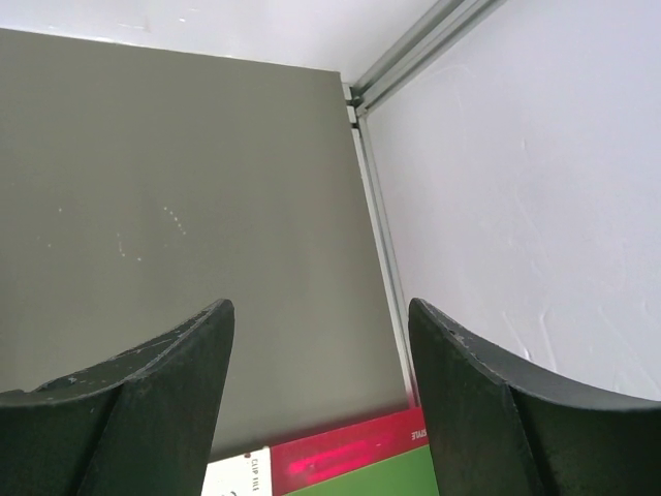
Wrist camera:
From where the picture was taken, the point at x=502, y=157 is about 37.8 cm away.
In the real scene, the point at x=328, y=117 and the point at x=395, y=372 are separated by 28.9 cm, point to point.
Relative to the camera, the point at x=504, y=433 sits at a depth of 7.0 cm.
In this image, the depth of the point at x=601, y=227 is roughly 31.3 cm.
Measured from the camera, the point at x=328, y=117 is 45.3 cm away.
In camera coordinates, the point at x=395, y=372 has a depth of 43.1 cm.
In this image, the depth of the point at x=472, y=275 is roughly 42.2 cm.
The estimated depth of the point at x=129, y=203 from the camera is 33.4 cm.
